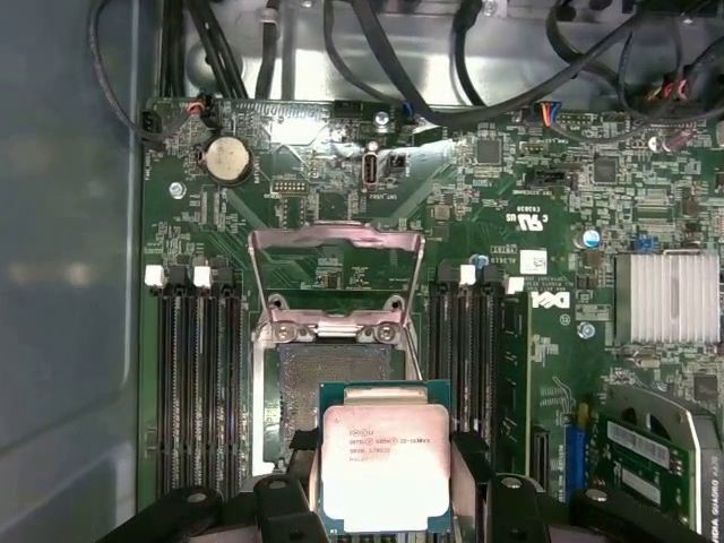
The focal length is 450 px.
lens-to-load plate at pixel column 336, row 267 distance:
21.2 cm
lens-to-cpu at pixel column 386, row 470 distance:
14.5 cm
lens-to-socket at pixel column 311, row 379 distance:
20.7 cm
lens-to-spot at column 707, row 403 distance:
21.9 cm
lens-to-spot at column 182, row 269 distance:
19.1 cm
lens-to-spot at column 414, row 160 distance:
21.5 cm
